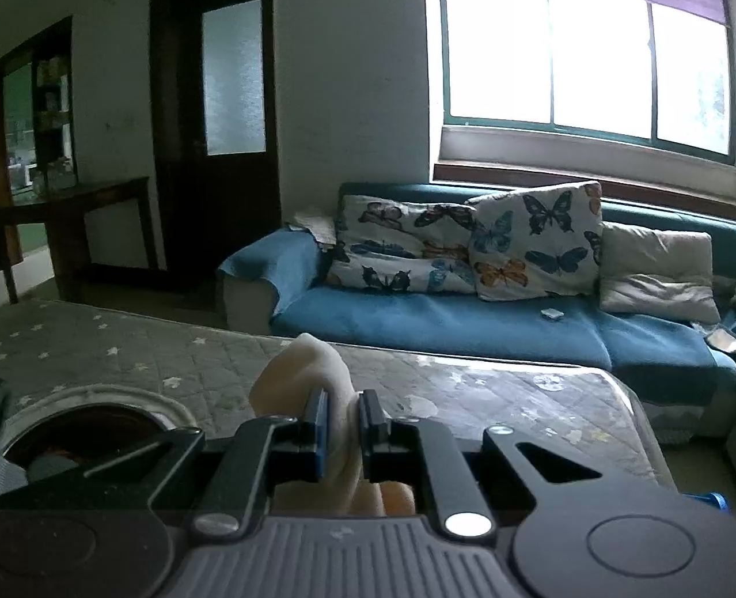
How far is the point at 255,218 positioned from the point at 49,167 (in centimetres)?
147.2

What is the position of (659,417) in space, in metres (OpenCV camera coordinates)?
(0.991, 0.399, 1.155)

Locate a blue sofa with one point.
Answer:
(457, 324)

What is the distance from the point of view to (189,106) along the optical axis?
2360 mm

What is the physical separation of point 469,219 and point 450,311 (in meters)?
0.455

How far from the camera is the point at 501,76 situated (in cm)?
228.2

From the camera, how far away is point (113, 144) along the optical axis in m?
2.317

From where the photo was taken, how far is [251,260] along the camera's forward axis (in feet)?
4.690

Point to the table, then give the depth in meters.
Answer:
(486, 386), 0.521 meters

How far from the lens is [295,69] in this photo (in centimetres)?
189.8

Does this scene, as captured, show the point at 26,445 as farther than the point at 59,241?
No

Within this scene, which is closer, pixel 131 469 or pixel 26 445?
pixel 131 469

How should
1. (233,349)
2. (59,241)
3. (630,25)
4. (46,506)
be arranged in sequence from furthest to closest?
(59,241) > (630,25) > (233,349) > (46,506)

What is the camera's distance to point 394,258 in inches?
67.99

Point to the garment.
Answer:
[304, 368]

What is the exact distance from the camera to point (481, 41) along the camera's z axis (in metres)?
2.223

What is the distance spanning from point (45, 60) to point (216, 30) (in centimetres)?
161.4

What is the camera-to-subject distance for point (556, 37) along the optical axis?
2075mm

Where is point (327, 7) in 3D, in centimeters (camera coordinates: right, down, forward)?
(-17.6, -142.9, 173.3)

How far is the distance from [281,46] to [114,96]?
4.092 feet
